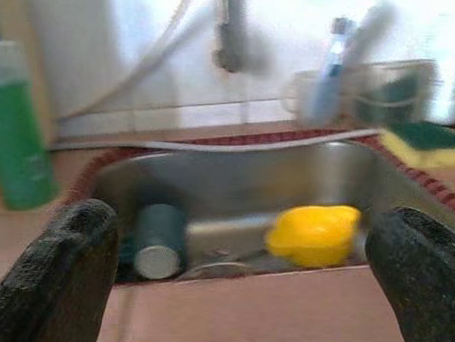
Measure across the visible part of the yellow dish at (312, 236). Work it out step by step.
Real size ≈ 11.5 cm
Opposite edges: (266, 236), (353, 236)
Apparent size = 353 - 266 = 87 px
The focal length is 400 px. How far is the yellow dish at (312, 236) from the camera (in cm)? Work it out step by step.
Depth = focal length * real size / apparent size = 400 * 11.5 / 87 = 52.9 cm
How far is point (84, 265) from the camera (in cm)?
7.7
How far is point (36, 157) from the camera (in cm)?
42.5
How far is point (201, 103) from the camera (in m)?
0.66
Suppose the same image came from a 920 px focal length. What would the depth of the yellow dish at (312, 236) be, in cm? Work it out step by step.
Depth = focal length * real size / apparent size = 920 * 11.5 / 87 = 121.6 cm
